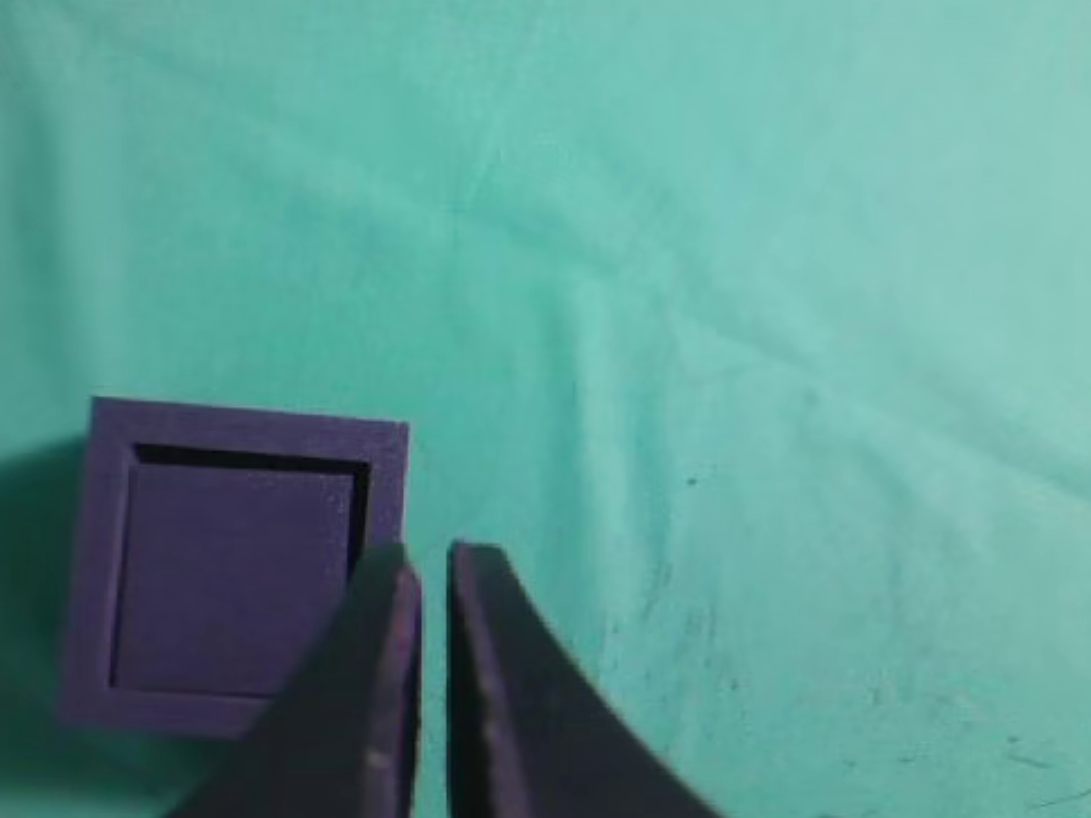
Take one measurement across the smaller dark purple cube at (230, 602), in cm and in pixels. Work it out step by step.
Real size ≈ 7.7 cm
Edge pixels: (219, 735), (248, 412)
Size in the image = sqrt((248 - 219)^2 + (735 - 412)^2) = 324 px
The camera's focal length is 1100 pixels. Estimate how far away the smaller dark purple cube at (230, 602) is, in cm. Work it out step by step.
Depth = focal length * real size / size in the image = 1100 * 7.7 / 324 = 26.1 cm
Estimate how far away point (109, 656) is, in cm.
26.9
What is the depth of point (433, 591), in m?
0.348
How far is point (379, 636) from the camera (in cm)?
9.3
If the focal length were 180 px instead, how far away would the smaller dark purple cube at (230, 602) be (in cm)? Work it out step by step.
Depth = focal length * real size / size in the image = 180 * 7.7 / 324 = 4.3 cm
